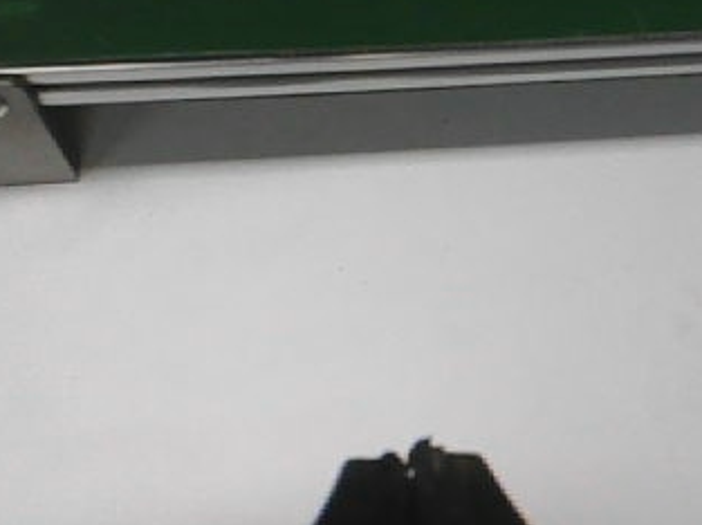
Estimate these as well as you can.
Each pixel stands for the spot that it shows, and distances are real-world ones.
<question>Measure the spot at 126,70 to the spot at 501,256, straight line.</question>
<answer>approximately 4.7 inches</answer>
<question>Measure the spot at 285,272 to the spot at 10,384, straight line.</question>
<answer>approximately 3.1 inches</answer>
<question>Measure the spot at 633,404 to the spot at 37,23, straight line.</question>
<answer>approximately 7.2 inches</answer>
